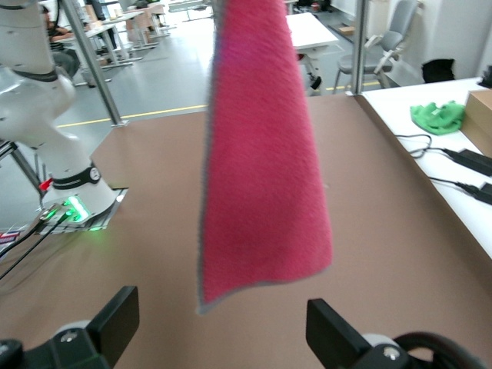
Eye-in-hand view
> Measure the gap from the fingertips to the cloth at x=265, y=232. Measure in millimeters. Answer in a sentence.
From the end effector fingertips to the cloth at x=265, y=232 it is 39 mm.
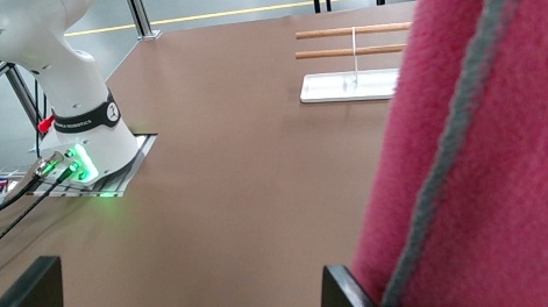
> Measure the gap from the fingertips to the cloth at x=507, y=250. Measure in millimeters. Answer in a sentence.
From the end effector fingertips to the cloth at x=507, y=250 it is 99 mm.
